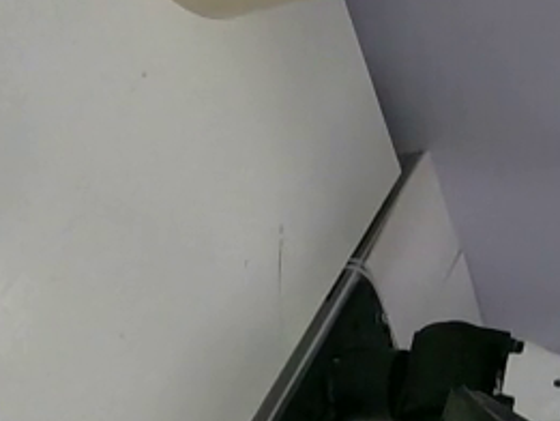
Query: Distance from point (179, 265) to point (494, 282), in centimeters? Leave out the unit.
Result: 51.3
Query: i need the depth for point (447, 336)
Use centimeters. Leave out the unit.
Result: 61.7
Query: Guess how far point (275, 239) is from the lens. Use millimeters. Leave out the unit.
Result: 641
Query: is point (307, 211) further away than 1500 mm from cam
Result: no
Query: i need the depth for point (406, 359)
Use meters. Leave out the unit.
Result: 0.651
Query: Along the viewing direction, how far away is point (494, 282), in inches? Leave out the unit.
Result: 37.5
